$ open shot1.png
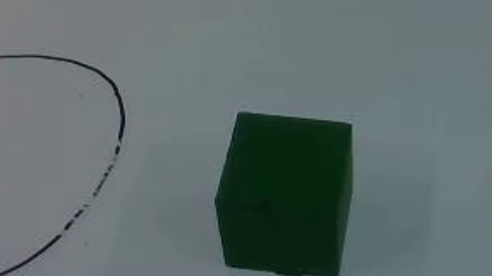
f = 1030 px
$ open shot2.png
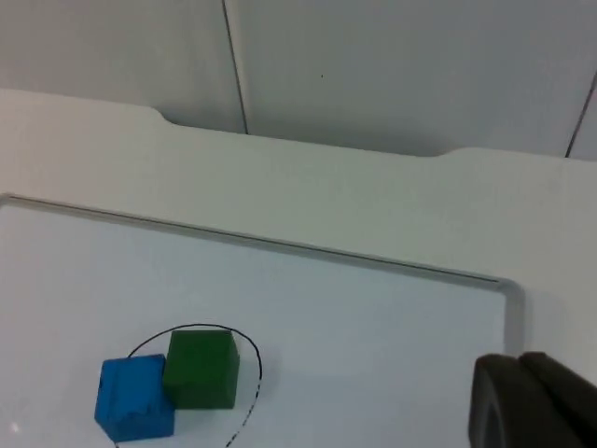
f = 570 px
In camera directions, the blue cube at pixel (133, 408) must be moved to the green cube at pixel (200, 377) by 47 millimetres to the right, 20 millimetres up and 12 millimetres forward.
